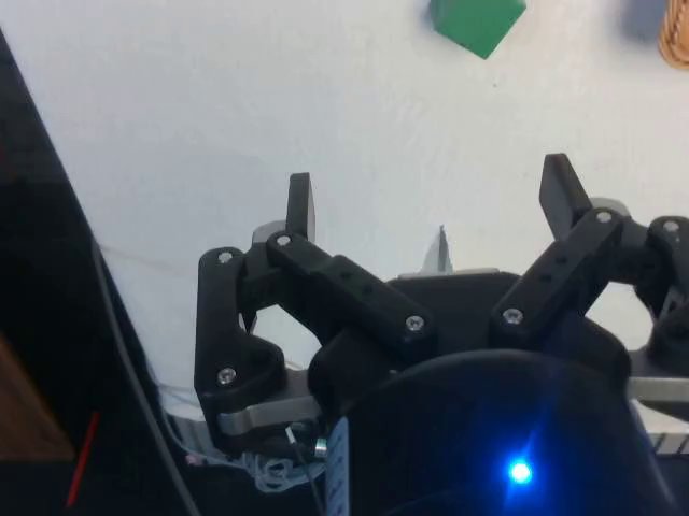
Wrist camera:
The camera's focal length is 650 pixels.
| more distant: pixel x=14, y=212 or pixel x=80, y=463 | Pixel x=14, y=212. |
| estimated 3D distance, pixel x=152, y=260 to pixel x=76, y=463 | 524 mm. |
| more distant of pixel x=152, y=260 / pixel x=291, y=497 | Pixel x=291, y=497. |
